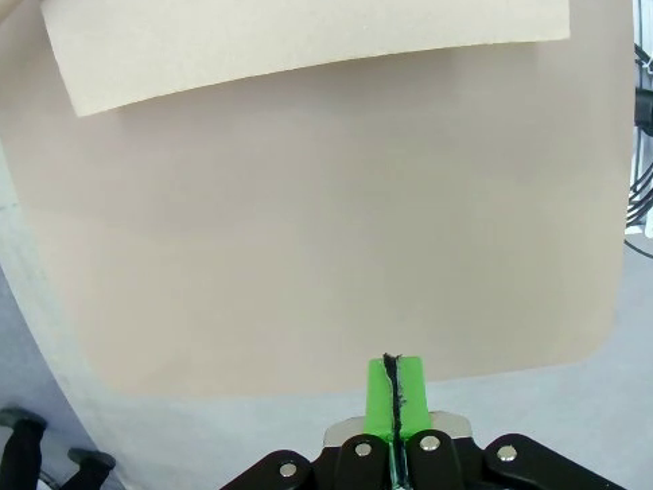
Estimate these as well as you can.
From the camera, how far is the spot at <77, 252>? 1.5 ft
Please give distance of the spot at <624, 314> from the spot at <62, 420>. 7.7 ft
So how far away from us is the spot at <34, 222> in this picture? 1.5 ft
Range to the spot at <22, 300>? 5.4 ft
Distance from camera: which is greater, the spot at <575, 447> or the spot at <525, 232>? The spot at <575, 447>
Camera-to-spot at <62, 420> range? 6.3 ft
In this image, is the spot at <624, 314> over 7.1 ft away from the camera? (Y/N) N
